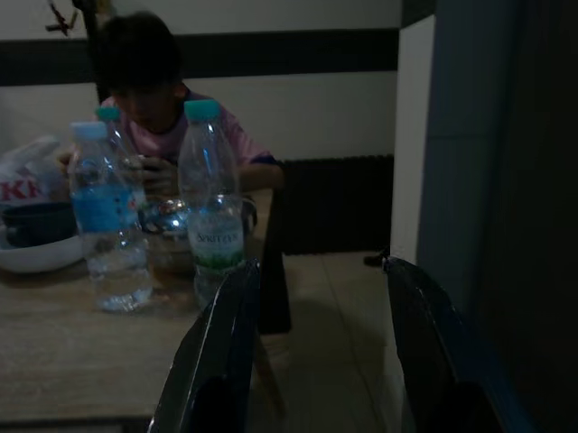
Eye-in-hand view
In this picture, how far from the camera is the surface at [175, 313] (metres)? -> roughly 0.416m
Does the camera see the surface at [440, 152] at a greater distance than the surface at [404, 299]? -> yes
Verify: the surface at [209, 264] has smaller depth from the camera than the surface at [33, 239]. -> yes
